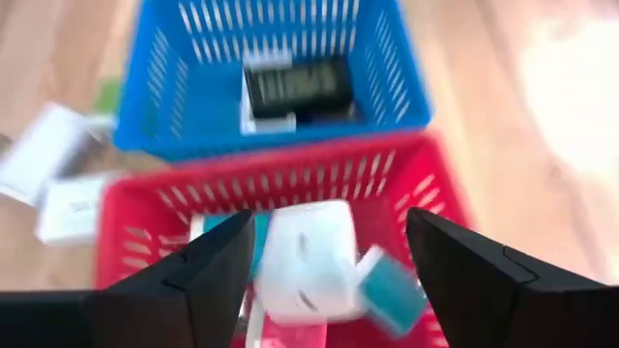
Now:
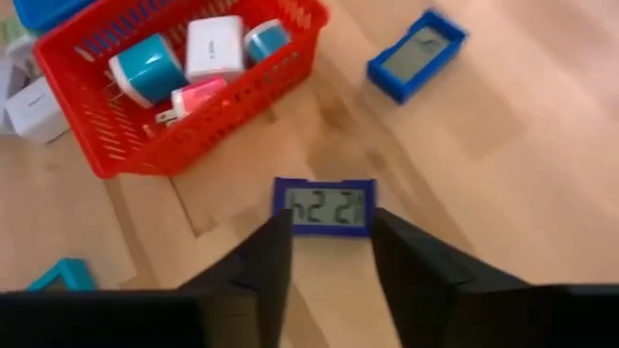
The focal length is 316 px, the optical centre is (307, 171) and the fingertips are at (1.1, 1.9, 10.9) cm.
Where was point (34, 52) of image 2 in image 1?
[104, 192]
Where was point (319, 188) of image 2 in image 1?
out of view
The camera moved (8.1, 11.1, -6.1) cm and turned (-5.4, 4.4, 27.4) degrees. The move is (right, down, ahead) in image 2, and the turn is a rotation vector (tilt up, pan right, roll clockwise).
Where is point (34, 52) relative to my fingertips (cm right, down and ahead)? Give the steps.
Match in image 1: (104, 192)
Lens distortion: small
With the camera's turn undone = (104, 192) rotated by (5.4, -4.4, -27.4) degrees = (100, 264)
Disparity in y = 264 − 52 = 212 px
Pixels from centre = 264 − 171 = 93 px
Depth = (focal length × move down − pixels from centre × move ahead) ÷ disparity = (316 × 11.1 − 93 × (-6.1)) ÷ 212 = (3507.6 − (-567.3)) ÷ 212 = 4074.9 ÷ 212 = 19.2 cm
Right of the camera ≈ -16.8 cm
Down from the camera ≈ -7.3 cm
From the fingertips = (right, down, depth) − fingertips = (-16.8, -7.3, 19.2) − (1.1, 1.9, 10.9) = (-17.9, -9.2, 8.3) cm
Would the fingertips close on that exact spot? no
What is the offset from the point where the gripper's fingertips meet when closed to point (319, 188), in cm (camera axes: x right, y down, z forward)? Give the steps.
Match in image 1: out of view, so can't triangulate
Depth by eye ≈ 18.7 cm
Right of the camera = (x − centre x) × depth ÷ focal length = (319 − 307) × 18.7 ÷ 316 = 0.7 cm
Down from the camera = (y − centre y) × depth ÷ focal length = (188 − 171) × 18.7 ÷ 316 = 1.0 cm
From the fingertips = (right, down, depth) − fingertips = (0.7, 1.0, 18.7) − (1.1, 1.9, 10.9) = (-0.4, -0.9, 7.8) cm
Would the fingertips close on that exact spot? no
